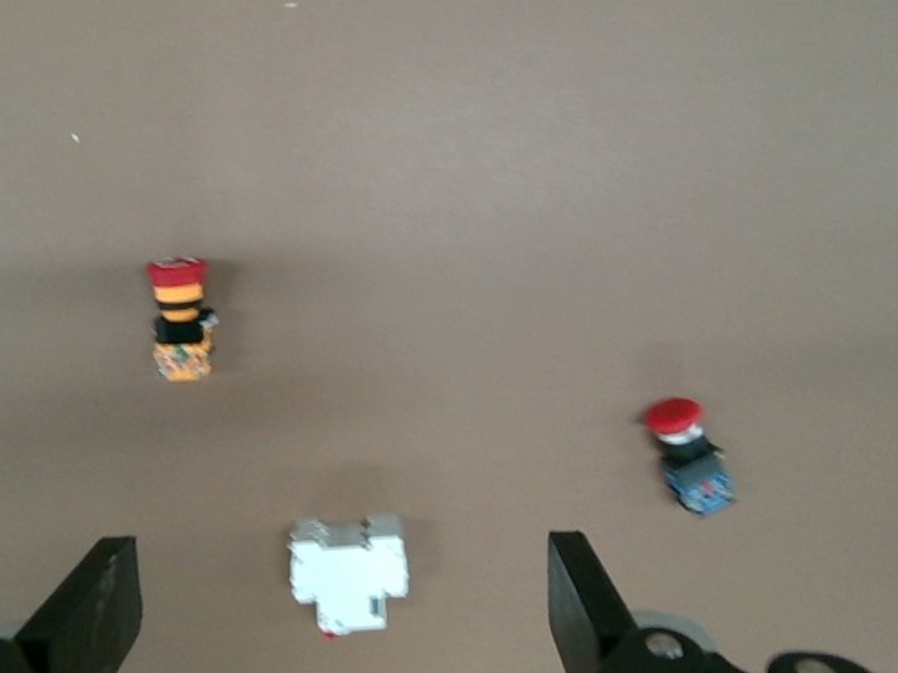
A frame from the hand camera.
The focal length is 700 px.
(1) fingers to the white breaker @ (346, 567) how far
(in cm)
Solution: 33.3 centimetres
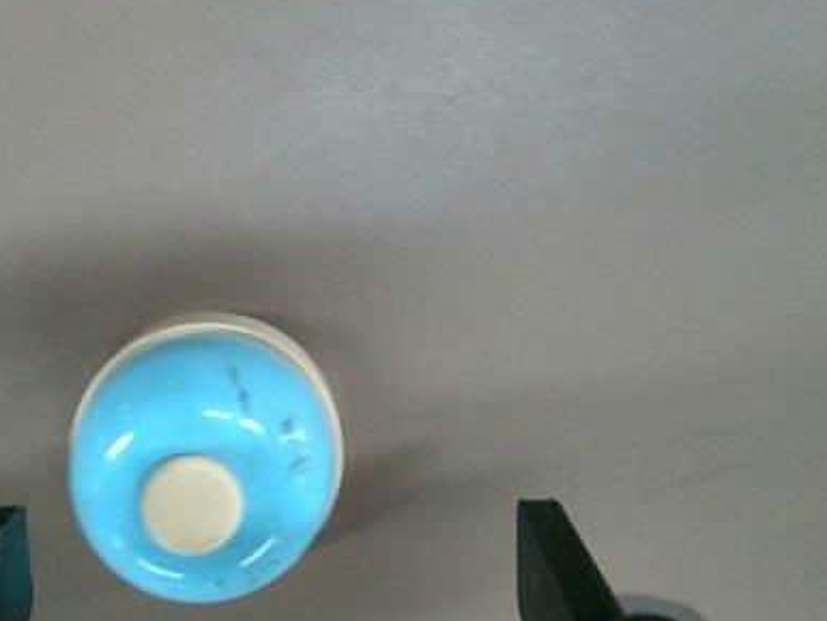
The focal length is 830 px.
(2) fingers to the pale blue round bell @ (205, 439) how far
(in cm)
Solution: 2.1 centimetres
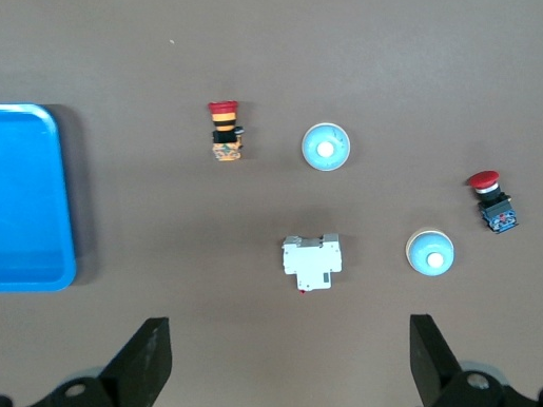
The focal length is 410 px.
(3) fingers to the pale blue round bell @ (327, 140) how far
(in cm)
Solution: 36.4 centimetres
